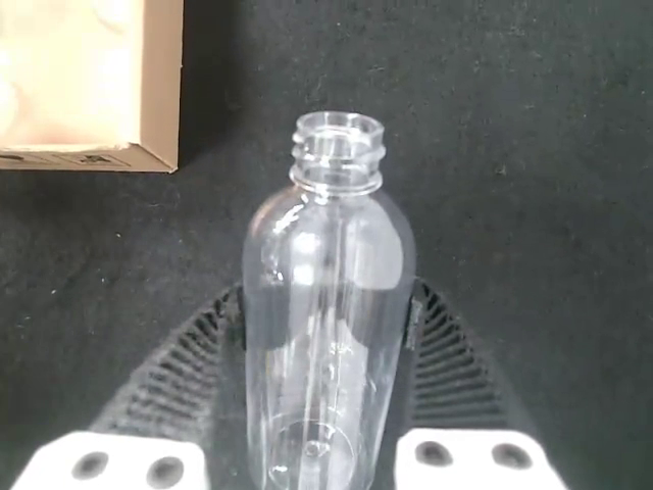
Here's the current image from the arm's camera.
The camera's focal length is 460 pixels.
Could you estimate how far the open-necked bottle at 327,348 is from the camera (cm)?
12.1

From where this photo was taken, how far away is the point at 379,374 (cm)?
12.7

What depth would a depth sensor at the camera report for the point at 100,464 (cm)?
7.7

